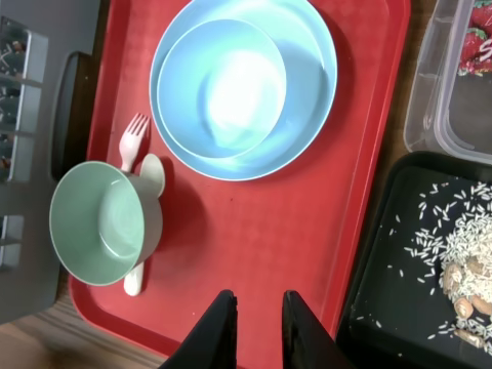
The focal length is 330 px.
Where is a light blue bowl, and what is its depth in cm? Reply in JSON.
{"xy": [221, 87], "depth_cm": 32.9}
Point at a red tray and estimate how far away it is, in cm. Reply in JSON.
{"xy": [259, 239], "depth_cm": 32.6}
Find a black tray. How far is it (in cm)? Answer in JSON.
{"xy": [390, 298], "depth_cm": 29.2}
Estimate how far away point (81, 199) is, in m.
0.348
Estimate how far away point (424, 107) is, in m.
0.275
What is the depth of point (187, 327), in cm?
35.2
